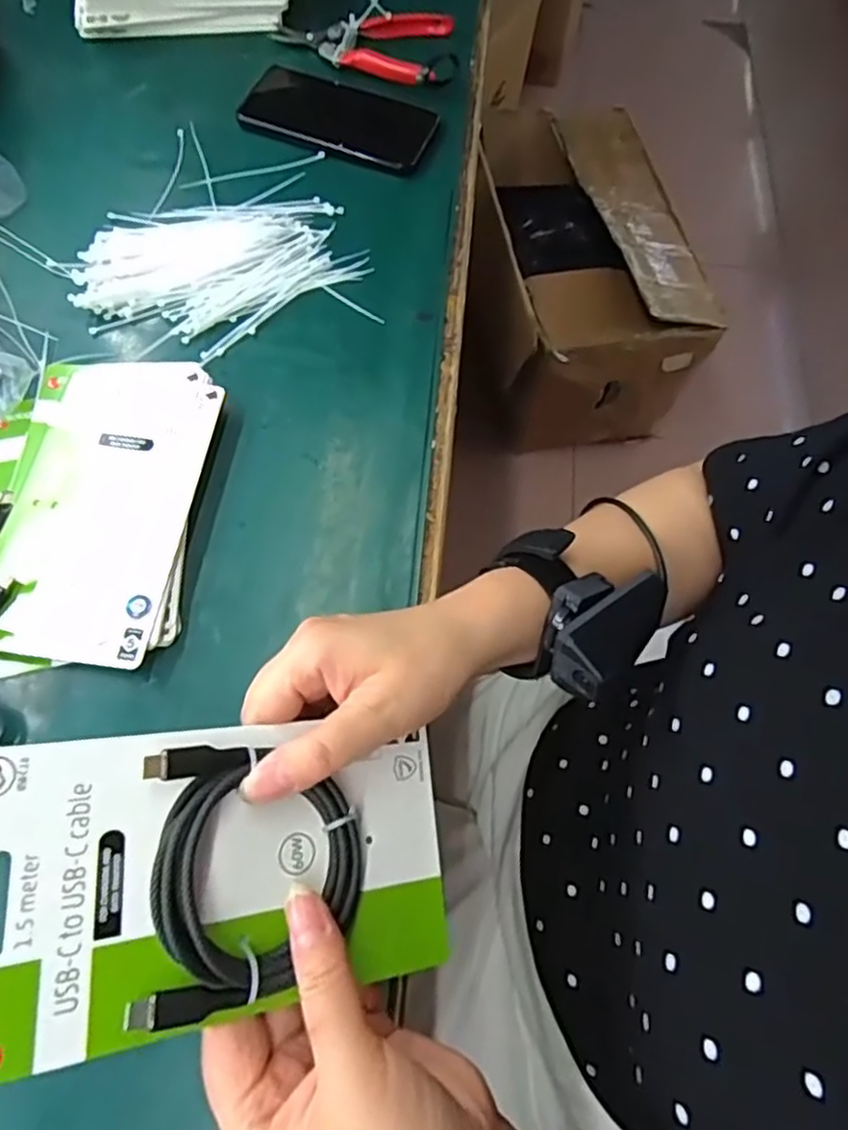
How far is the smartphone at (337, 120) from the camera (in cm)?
55.8
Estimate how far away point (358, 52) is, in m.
0.598
